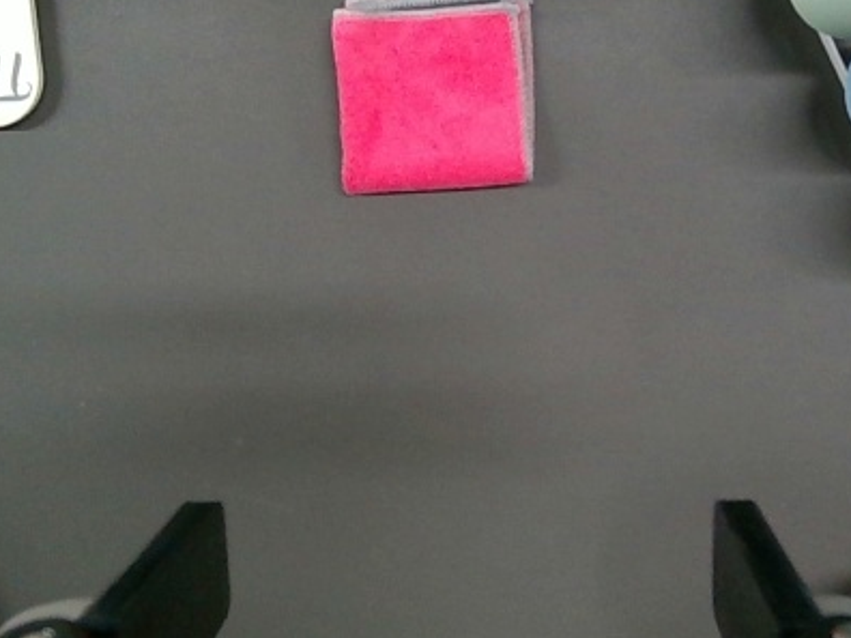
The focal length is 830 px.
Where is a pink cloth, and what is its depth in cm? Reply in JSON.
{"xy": [433, 71], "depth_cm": 51.3}
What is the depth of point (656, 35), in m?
0.525
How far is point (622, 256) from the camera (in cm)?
54.8
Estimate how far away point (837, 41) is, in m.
0.518
